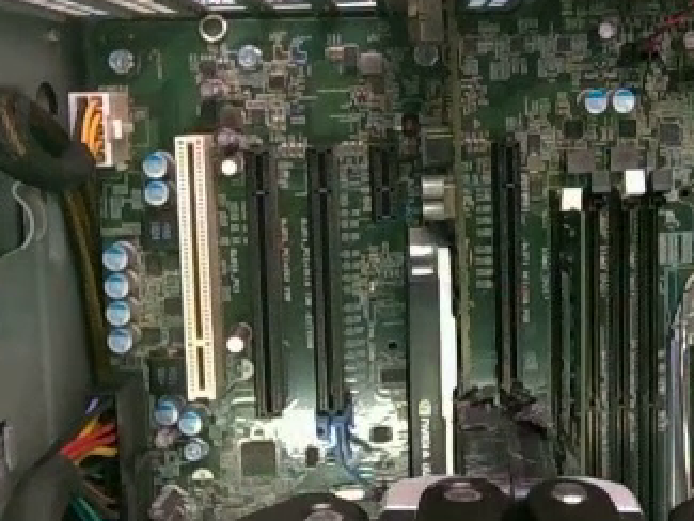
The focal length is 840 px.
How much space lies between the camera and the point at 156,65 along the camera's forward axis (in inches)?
11.07

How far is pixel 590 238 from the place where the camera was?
279mm

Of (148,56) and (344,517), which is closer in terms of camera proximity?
(344,517)

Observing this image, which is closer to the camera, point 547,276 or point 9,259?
point 9,259

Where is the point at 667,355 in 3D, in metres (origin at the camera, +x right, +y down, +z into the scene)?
(0.112, 0.034, 0.287)

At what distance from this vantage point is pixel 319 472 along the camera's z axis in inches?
11.92

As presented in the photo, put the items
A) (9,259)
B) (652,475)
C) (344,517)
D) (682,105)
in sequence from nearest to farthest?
(344,517)
(9,259)
(682,105)
(652,475)

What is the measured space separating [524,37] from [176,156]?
4.71 inches

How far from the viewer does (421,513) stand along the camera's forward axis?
0.350 ft

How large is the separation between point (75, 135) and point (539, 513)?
0.626ft

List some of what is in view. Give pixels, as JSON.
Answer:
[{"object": "gpu", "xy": [428, 355]}]

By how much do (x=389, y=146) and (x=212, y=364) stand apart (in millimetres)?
91

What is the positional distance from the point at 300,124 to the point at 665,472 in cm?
17.6

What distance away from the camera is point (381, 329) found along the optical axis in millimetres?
293

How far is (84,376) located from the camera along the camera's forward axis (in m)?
0.300

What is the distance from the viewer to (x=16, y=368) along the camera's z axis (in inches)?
9.95

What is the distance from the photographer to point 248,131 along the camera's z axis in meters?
0.283

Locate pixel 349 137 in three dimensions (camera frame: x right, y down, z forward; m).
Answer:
(0.001, -0.041, 0.282)
